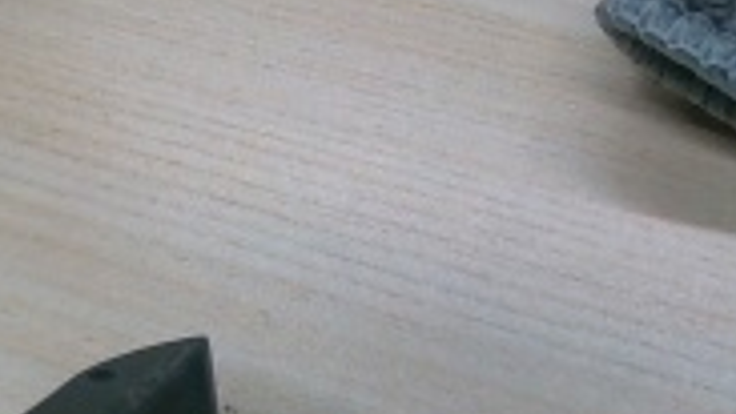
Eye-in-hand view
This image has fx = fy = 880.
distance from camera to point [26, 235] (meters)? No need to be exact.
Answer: 0.13m
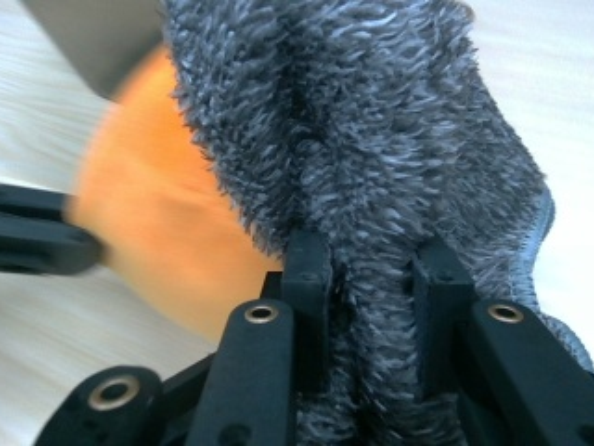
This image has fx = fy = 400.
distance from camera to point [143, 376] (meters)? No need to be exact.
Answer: 0.06m
